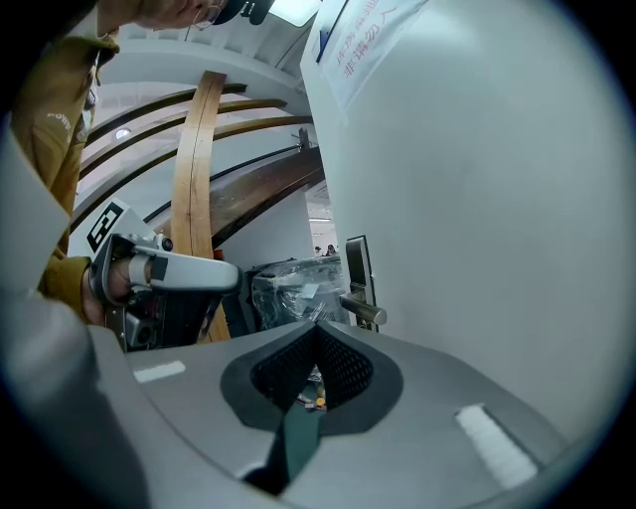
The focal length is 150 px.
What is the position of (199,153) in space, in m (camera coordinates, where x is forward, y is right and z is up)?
(0.456, -0.493, 0.412)

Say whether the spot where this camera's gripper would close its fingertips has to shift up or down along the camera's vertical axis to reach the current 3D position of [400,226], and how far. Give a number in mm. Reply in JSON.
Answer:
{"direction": "up", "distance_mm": 92}

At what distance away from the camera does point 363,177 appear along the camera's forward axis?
256 millimetres

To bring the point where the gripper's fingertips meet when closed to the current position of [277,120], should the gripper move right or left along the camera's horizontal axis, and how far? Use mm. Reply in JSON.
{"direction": "left", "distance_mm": 272}

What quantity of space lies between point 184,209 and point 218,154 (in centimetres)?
197.1

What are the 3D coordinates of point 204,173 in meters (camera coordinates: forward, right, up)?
(0.475, -0.458, 0.319)

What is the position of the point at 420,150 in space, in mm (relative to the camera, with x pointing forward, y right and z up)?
(143, 127, 127)

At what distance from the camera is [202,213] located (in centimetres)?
47.2

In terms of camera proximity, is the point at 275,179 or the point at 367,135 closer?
the point at 367,135

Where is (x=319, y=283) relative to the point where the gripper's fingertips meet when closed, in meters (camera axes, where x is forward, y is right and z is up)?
(0.862, 0.014, -0.150)

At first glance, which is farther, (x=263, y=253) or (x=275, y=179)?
(x=263, y=253)

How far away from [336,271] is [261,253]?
1.382m

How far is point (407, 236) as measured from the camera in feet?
0.633

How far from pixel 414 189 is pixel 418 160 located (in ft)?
0.123

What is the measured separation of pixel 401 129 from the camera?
0.156 metres

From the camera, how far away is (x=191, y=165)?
43.9 cm

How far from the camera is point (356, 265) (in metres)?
0.310

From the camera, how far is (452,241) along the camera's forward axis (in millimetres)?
134

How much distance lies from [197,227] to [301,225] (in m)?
2.222

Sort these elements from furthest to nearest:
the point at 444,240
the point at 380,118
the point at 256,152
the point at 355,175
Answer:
the point at 256,152 → the point at 355,175 → the point at 380,118 → the point at 444,240

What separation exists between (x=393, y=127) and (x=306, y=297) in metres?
0.899

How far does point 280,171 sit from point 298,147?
2303mm

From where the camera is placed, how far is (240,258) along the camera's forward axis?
1881 mm

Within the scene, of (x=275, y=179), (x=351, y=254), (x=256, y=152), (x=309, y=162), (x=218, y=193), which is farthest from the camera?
(x=256, y=152)

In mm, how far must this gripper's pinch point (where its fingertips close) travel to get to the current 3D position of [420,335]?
191

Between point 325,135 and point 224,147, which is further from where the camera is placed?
point 224,147

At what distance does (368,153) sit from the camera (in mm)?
229
